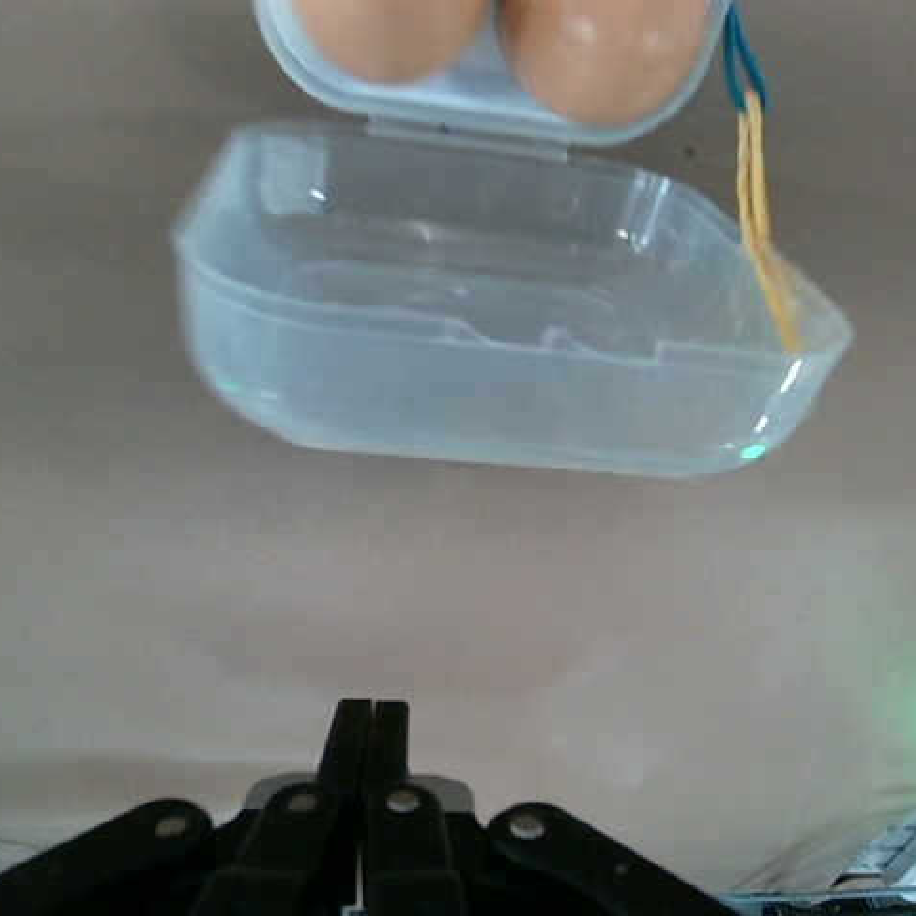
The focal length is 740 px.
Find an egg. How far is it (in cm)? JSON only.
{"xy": [602, 62], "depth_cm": 14.4}
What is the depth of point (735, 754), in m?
0.489
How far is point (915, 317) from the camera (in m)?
0.254
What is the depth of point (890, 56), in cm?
19.4
